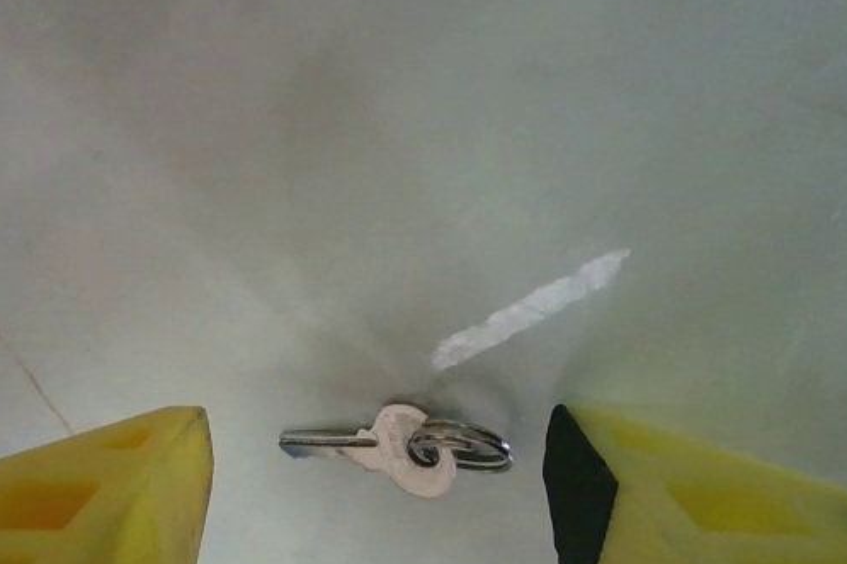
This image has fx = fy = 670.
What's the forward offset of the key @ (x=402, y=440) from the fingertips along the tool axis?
0.4 in
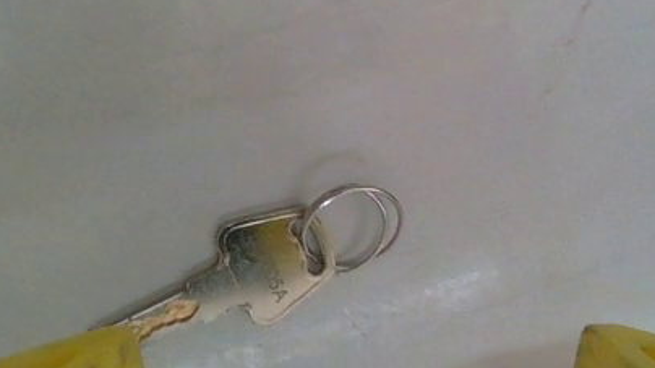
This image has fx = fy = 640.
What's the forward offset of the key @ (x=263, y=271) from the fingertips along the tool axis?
1.5 in
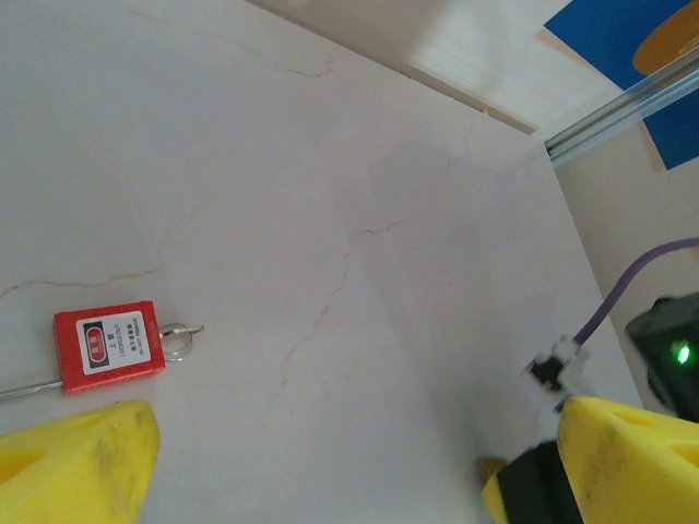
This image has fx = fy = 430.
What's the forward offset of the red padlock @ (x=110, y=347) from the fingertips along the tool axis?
4.0 in
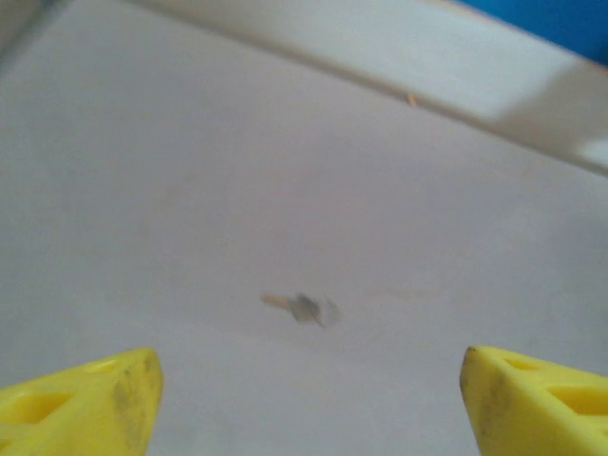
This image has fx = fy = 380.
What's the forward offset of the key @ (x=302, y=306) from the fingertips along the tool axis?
8.0 in
